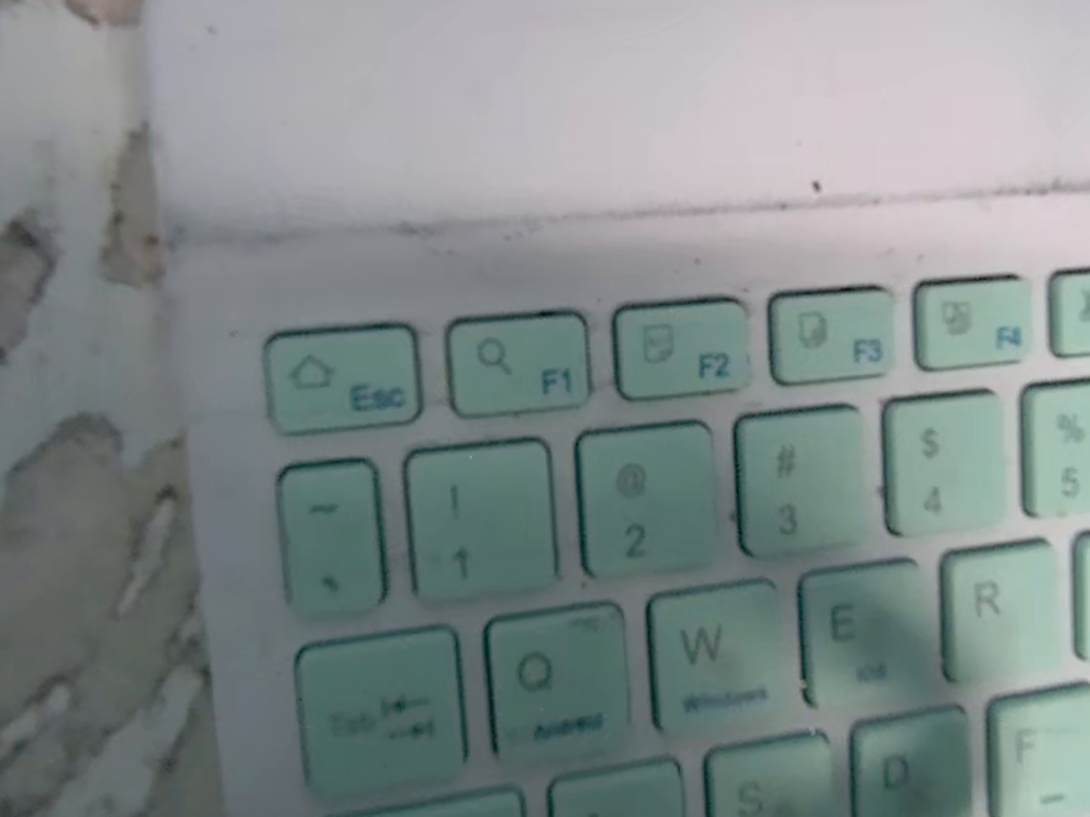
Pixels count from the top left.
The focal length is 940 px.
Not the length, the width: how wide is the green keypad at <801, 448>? 1.4 centimeters
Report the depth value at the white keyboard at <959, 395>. 10.1 centimeters
